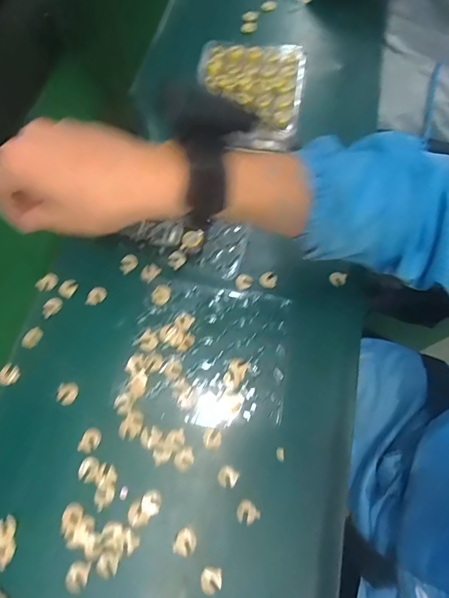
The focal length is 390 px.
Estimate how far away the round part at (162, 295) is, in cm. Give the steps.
Edge pixels: (160, 284), (160, 306)
Real size: about 2.4 cm
Size in pixels = 306 - 284 = 22 px
Distance = focal length * real size / size in pixels = 390 * 2.4 / 22 = 42.5 cm
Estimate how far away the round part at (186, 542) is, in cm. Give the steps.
Edge pixels: (185, 527), (185, 557)
Real size: about 2.7 cm
Size in pixels = 557 - 527 = 30 px
Distance = focal length * real size / size in pixels = 390 * 2.7 / 30 = 35.1 cm
